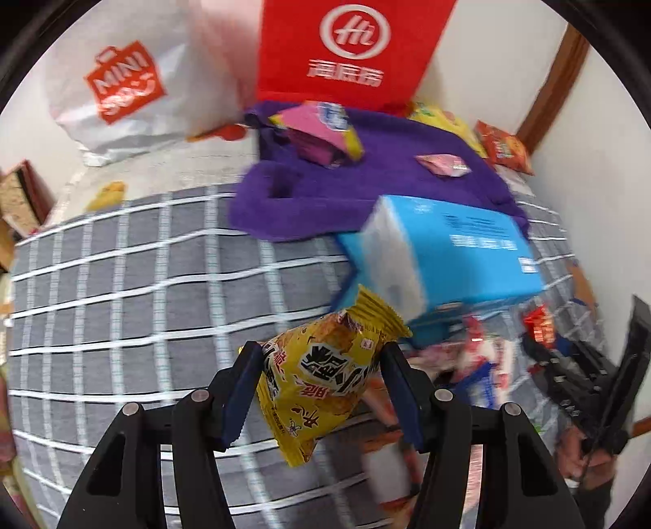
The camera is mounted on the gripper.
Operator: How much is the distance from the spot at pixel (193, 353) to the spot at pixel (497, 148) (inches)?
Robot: 25 inches
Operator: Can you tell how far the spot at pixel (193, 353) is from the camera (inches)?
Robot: 6 inches
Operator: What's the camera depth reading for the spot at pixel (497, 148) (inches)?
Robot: 15 inches
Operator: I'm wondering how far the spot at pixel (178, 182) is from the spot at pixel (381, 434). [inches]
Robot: 11 inches
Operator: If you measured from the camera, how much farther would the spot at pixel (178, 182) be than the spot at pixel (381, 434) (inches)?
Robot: 3 inches
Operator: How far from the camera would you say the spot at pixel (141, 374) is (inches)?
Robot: 5 inches
